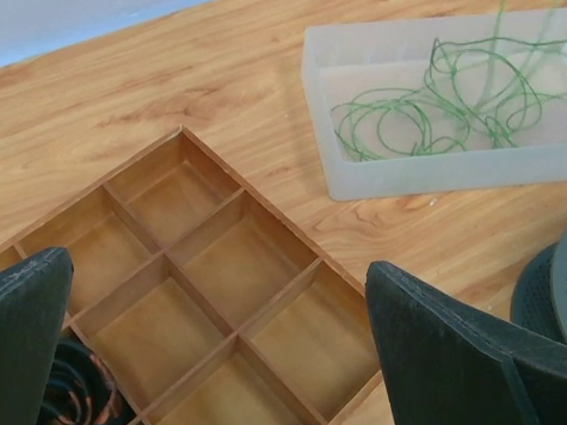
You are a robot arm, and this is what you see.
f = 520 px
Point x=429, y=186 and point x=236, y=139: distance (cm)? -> It's about 18.3 cm.
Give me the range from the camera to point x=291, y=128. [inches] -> Approximately 20.3 in.
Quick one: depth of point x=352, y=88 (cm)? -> Roughly 54.6 cm.
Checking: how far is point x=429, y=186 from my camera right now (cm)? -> It's about 47.7 cm away.
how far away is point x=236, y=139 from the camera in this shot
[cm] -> 50.4 cm.
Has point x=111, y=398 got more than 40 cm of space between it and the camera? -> no
